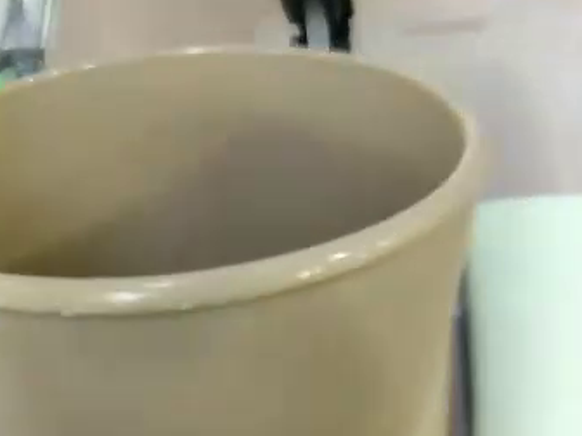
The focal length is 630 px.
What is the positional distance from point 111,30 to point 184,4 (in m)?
0.062

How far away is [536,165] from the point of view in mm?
390

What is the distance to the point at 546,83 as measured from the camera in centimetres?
40.0

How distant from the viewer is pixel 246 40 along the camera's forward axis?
44.9 centimetres

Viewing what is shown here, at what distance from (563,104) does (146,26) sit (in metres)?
0.313

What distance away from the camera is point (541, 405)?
0.902 ft

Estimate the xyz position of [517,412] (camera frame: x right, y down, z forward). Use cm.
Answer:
(11.0, 9.1, 28.1)

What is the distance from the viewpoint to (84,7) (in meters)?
0.485

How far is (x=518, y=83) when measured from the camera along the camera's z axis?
1.321ft

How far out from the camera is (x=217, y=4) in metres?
0.467

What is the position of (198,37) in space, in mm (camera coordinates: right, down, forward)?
(-67, -136, 458)

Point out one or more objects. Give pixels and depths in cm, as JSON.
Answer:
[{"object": "mint cup", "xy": [537, 343], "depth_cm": 27.3}]

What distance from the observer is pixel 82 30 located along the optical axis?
47.7cm

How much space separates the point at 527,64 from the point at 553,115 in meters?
0.037

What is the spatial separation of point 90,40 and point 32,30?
0.758 ft
